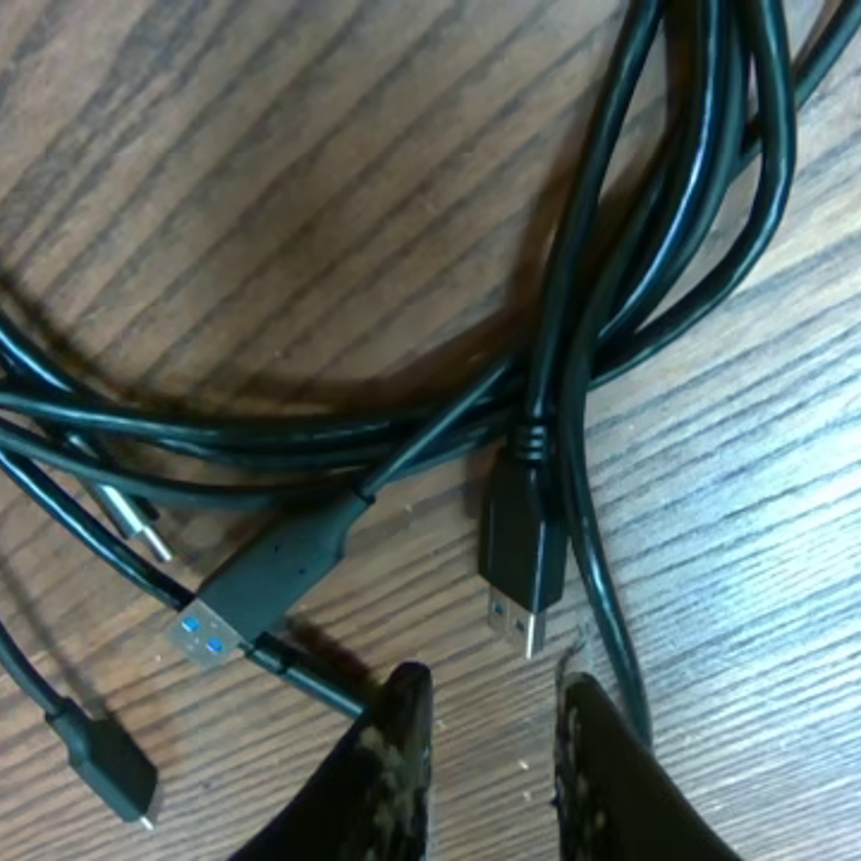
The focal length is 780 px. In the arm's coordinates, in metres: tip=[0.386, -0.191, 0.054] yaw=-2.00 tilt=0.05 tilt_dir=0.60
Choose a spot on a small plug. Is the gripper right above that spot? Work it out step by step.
Small plug: pixel (108, 761)
Where the gripper would land: (514, 518)
Gap right in the picture ≈ -0.092 m
Gap up in the picture ≈ -0.072 m
Picture right, in the arm's axes = (cos(yaw), sin(yaw)) = (cos(-2.00), sin(-2.00)) = (-0.416, -0.909)
Picture up, in the arm's axes = (-sin(yaw), cos(yaw)) = (0.909, -0.416)
Move = gap right * picture right + gap up * picture up = -0.092 * (-0.416, -0.909) + (-0.072) * (0.909, -0.416) = (-0.027, 0.114) m
Goal = tip + move = (0.386, -0.191) + (-0.027, 0.114) = (0.359, -0.077) m
Distance to move = sqrt((-0.027)^2 + 0.114^2) = 0.117 m
Lined up (within 0.02 m)? 0.117 >= 0.02, so no
